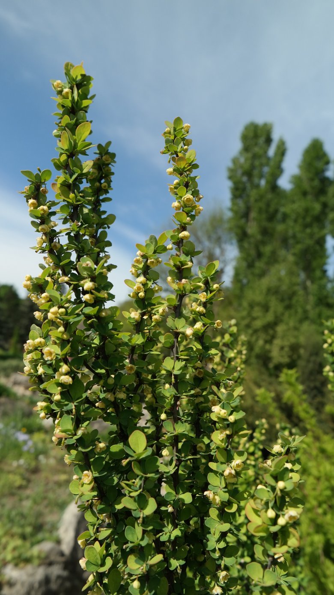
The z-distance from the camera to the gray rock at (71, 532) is 1638 mm.
